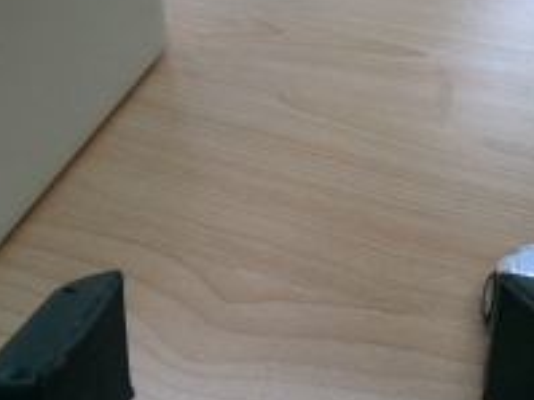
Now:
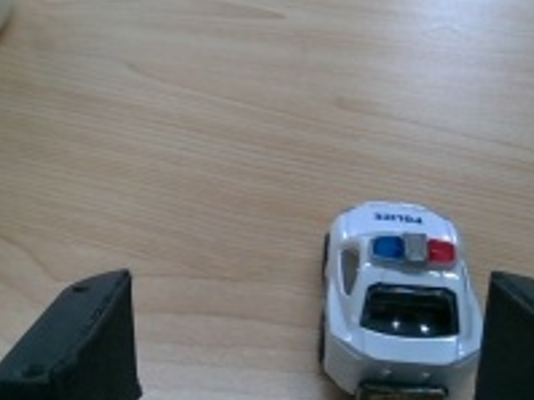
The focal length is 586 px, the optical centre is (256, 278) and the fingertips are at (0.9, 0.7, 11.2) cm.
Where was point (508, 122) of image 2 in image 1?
out of view
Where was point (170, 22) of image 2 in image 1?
[315, 57]
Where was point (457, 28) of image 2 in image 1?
out of view
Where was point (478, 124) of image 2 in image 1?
out of view
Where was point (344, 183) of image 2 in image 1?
[498, 223]
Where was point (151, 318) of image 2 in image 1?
[318, 343]
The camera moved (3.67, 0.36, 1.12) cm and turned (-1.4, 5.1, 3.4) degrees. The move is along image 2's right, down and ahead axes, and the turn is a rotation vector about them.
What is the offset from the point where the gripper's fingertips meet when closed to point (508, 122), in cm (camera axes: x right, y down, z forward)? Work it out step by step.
Same point in image 1: out of view, so can't triangulate
Estimated depth: about 22.6 cm
Right of the camera = (x - centre x) * depth / focal length = (508 - 256) * 22.6 / 586 = 9.7 cm
Down from the camera = (y - centre y) * depth / focal length = (122 - 278) * 22.6 / 586 = -6.0 cm
Offset = (right, down, depth) - fingertips = (9.7, -6.0, 22.6) - (0.9, 0.7, 11.2) = (8.8, -6.7, 11.4) cm
Would closing now pinch that exact spot? no
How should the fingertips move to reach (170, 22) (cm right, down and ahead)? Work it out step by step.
Same point in image 1: (315, 57)
Lens distortion: small
Corrected for the turn = (315, 57) rotated by (1.4, -5.1, -3.4) degrees = (249, 40)
Parallax in x = 249 - 170 = 79 px
Pixels from centre = 249 - 256 = -7 px
Depth = (focal length * move right - pixels from centre * move ahead) / parallax = (586 * 3.67 - (-7) * 1.12) / 79 = (2150.62 - (-7.84)) / 79 = 2158.46 / 79 = 27.3 cm
Right of the camera = (x - centre x) * depth / focal length = (170 - 256) * 27.3 / 586 = -4.0 cm
Down from the camera = (y - centre y) * depth / focal length = (22 - 278) * 27.3 / 586 = -11.9 cm
Offset = (right, down, depth) - fingertips = (-4.0, -11.9, 27.3) - (0.9, 0.7, 11.2) = (-4.9, -12.6, 16.1) cm
Would closing now pinch that exact spot? no
